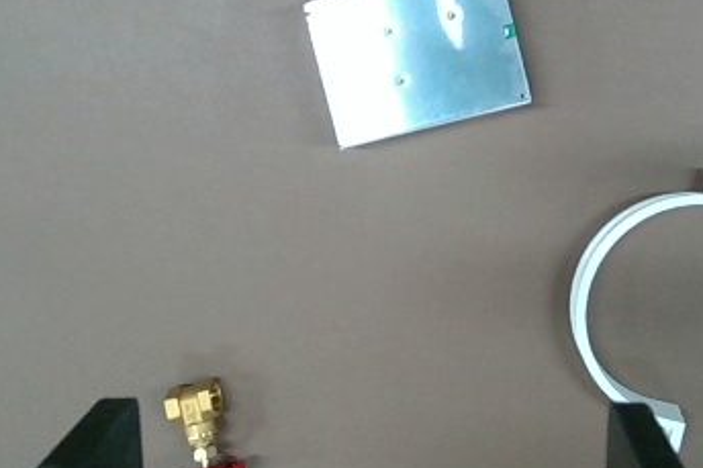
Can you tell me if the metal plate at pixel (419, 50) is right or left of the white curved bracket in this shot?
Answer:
Left.
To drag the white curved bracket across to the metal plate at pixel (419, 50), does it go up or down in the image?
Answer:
Up.
